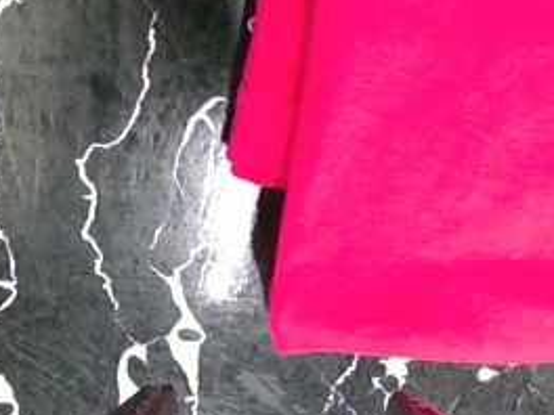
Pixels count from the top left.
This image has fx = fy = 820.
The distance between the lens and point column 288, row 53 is 19.6 cm.
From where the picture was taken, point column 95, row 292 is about 22.6 cm away.
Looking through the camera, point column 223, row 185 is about 21.9 cm away.
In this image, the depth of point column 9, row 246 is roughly 21.7 cm.
